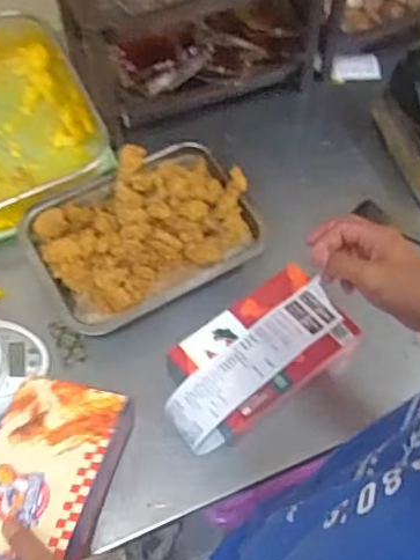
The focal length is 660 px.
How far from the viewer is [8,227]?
79.8 centimetres

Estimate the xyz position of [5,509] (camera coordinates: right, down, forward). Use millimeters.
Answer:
(-180, 202, 567)

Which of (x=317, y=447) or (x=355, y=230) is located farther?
(x=317, y=447)

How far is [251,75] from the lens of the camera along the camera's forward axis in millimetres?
862

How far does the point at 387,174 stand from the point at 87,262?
1.313ft

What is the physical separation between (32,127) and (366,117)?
0.438 meters

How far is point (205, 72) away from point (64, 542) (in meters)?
0.584

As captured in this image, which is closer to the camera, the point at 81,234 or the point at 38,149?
the point at 81,234

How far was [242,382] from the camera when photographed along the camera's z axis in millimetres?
648

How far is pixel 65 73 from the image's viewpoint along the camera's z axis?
878 millimetres

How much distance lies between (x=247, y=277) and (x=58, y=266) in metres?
0.218

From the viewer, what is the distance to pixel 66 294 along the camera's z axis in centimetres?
74.1

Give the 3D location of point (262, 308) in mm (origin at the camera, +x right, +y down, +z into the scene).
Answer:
(55, 31, 693)

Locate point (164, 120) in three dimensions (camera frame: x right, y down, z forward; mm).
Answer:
(-57, -202, 860)

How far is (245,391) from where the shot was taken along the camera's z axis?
0.644m

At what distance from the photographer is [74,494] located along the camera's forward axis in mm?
578

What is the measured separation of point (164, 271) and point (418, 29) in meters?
0.494

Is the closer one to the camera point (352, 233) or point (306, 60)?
point (352, 233)

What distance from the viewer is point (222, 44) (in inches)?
33.14

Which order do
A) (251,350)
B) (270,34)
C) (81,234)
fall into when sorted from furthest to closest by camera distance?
(270,34) > (81,234) > (251,350)

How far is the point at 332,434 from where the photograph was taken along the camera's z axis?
0.690 metres

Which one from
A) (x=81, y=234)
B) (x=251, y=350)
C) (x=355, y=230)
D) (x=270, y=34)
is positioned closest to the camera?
(x=355, y=230)

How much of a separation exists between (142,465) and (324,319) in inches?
9.68
